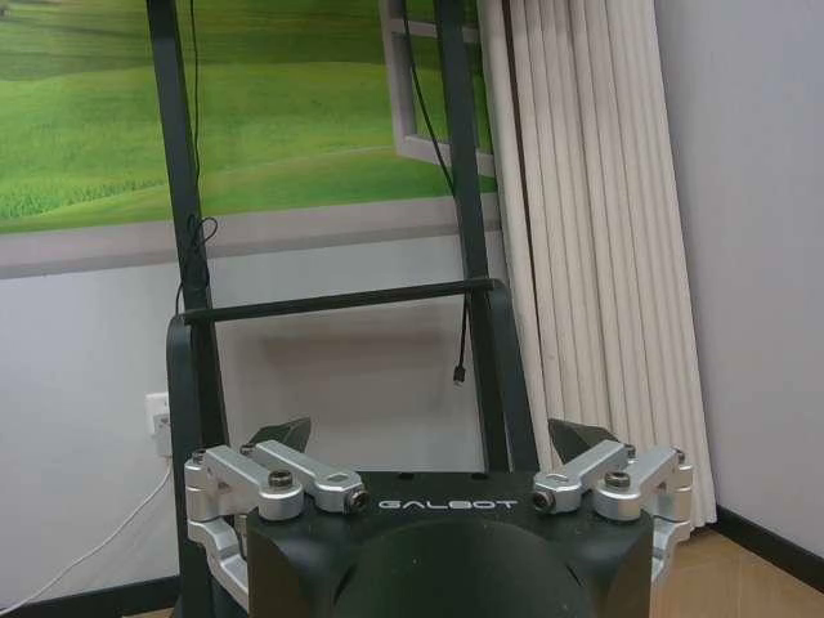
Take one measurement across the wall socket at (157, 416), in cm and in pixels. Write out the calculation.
Real span ≈ 12.2 cm
Opposite edges: (156, 393), (160, 454)
Apparent span = √((160 − 156)² + (454 − 393)²) = 61 px
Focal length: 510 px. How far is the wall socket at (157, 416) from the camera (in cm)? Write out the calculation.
Distance from the camera = focal length × real span ÷ apparent span = 510 × 12.2 ÷ 61 = 102.0 cm
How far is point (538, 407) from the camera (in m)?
0.996
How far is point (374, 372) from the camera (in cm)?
108.5
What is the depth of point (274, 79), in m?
1.029
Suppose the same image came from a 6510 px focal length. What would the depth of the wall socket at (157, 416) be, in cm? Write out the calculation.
Distance from the camera = focal length × real span ÷ apparent span = 6510 × 12.2 ÷ 61 = 1302.0 cm
